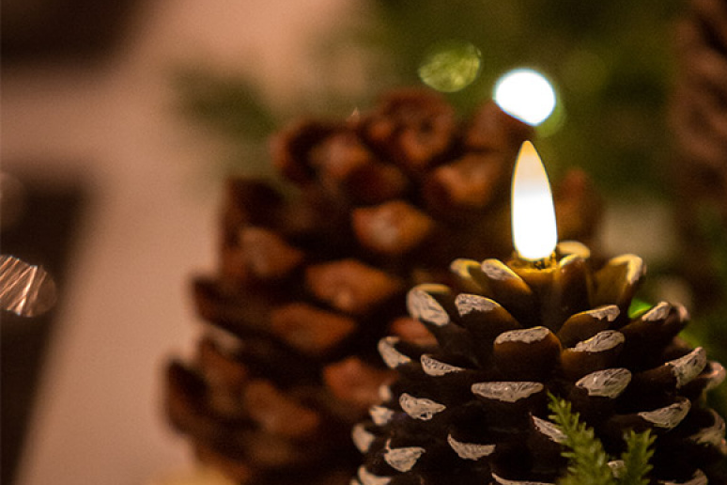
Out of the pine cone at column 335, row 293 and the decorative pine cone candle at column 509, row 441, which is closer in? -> the decorative pine cone candle
